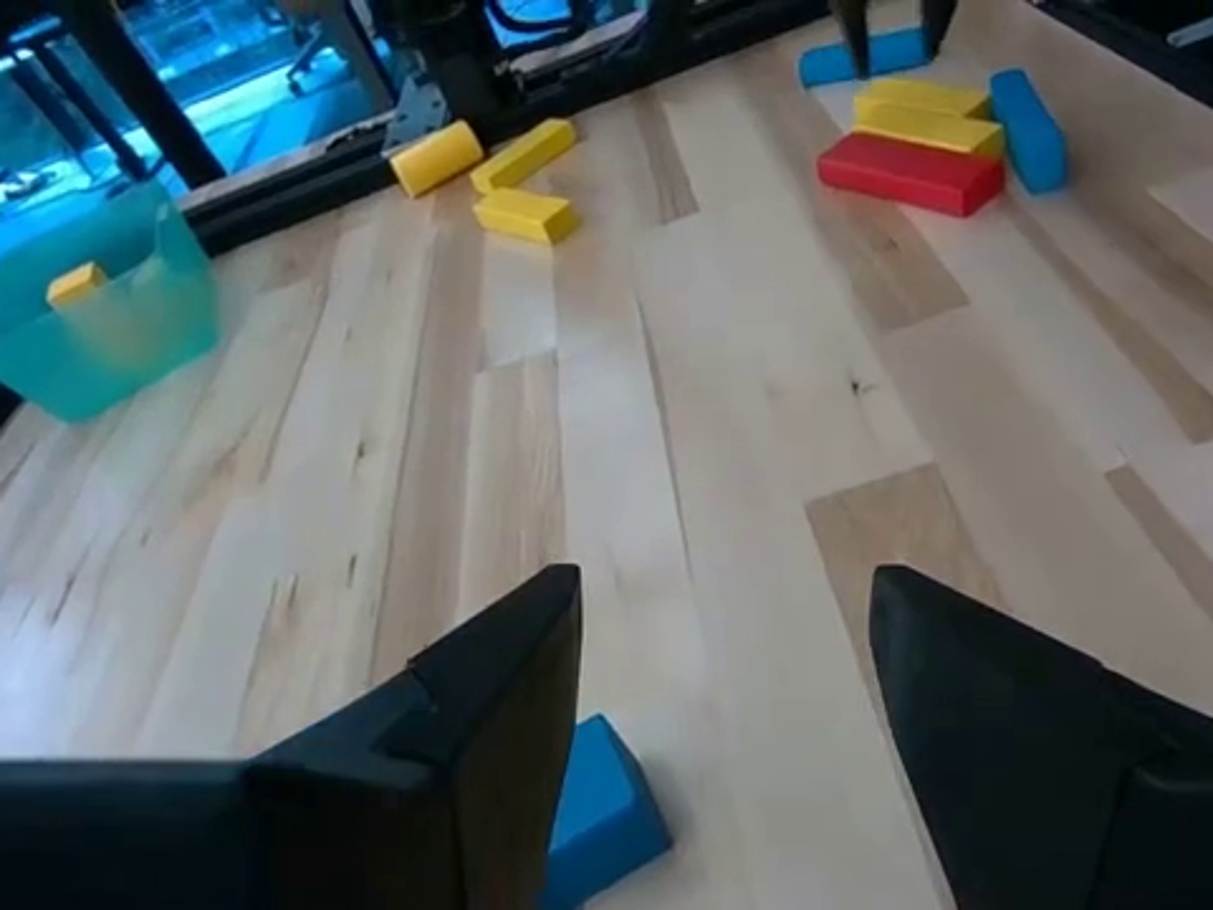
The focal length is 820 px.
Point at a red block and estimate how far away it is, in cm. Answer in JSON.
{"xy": [905, 173], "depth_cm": 38.0}
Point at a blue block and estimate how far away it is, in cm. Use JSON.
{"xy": [612, 835], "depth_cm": 19.9}
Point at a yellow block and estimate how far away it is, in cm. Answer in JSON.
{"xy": [539, 147], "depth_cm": 55.6}
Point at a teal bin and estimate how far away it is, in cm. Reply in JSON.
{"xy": [74, 355], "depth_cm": 49.6}
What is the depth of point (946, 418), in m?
0.288
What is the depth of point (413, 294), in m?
0.491
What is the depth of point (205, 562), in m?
0.372
